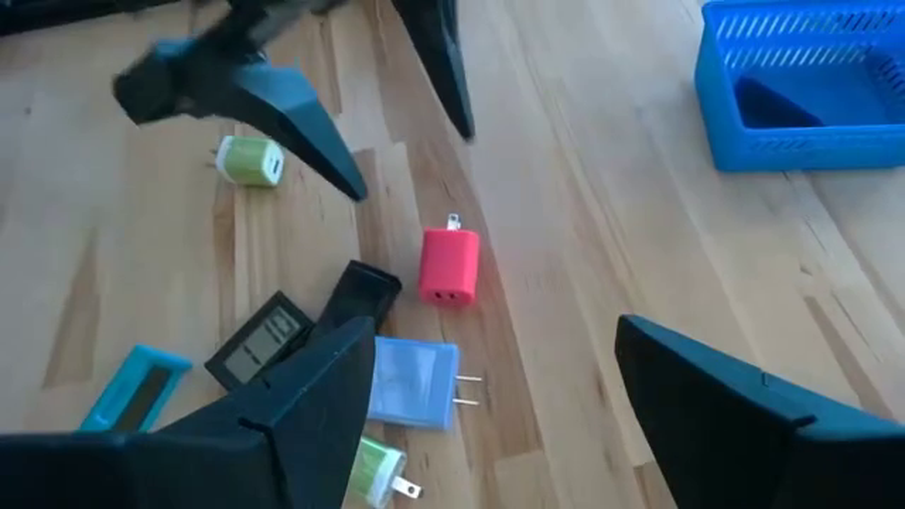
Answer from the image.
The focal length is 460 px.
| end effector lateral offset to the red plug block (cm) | left 1.8 |
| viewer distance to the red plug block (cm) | 27.0 |
